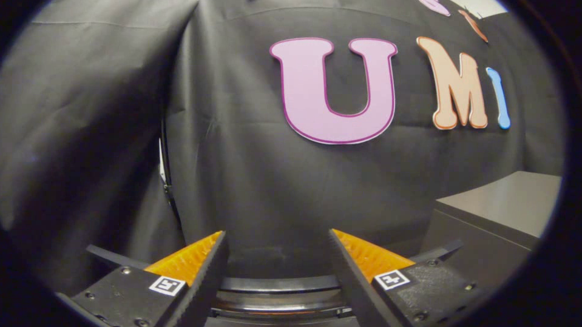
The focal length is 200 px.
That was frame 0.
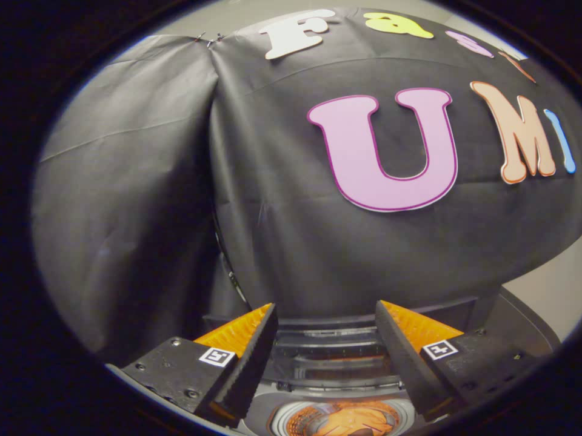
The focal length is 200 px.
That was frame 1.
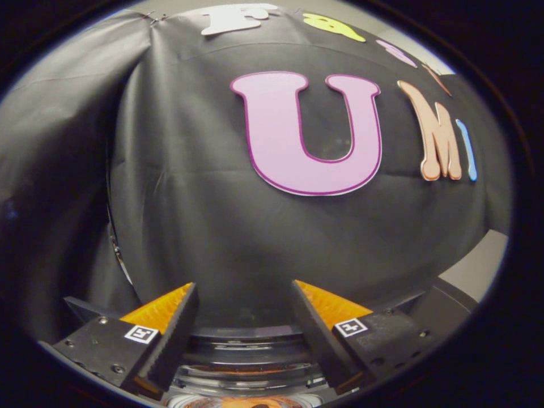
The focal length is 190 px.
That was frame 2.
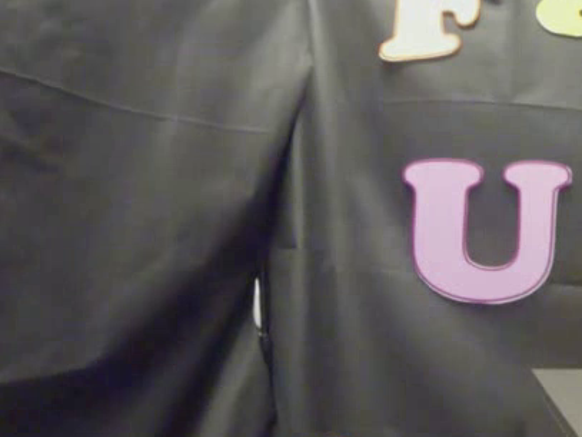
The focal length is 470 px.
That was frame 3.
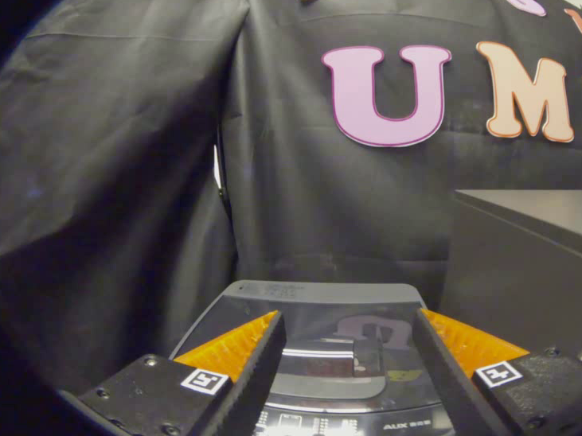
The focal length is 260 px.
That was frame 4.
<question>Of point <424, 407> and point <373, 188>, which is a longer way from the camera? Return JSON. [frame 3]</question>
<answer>{"answer": "point <373, 188>"}</answer>
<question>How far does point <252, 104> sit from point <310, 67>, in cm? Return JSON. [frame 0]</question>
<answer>{"answer_cm": 13.3}</answer>
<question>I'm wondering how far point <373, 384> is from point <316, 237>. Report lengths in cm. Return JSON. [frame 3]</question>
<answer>{"answer_cm": 27.8}</answer>
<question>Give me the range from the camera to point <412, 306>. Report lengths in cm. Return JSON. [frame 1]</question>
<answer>{"answer_cm": 35.7}</answer>
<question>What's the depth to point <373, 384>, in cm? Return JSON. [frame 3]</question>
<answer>{"answer_cm": 67.5}</answer>
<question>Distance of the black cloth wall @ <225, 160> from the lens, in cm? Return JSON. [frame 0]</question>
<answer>{"answer_cm": 34.2}</answer>
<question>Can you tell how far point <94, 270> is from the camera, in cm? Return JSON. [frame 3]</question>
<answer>{"answer_cm": 54.3}</answer>
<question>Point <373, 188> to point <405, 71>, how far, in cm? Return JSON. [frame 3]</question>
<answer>{"answer_cm": 25.4}</answer>
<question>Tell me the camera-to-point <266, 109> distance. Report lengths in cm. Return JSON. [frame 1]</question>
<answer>{"answer_cm": 42.5}</answer>
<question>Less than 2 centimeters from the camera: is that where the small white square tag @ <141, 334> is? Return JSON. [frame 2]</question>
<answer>{"answer": false}</answer>
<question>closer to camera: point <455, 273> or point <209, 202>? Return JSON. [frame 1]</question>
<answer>{"answer": "point <455, 273>"}</answer>
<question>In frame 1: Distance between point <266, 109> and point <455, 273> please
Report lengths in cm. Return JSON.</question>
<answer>{"answer_cm": 63.8}</answer>
